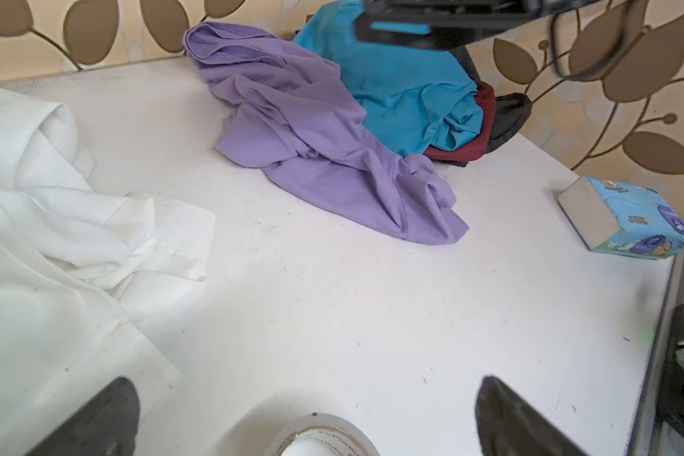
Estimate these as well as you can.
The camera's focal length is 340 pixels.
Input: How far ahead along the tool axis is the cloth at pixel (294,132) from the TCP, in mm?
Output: 361 millimetres
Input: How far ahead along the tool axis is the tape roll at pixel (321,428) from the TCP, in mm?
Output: 78 millimetres
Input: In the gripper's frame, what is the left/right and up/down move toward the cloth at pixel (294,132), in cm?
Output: 1.2 centimetres left / 3.2 centimetres down
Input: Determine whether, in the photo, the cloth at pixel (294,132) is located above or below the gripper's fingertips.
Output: above
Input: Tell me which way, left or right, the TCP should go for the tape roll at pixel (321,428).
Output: right
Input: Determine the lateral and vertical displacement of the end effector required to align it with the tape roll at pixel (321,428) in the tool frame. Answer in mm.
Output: 10 millimetres right / 140 millimetres down
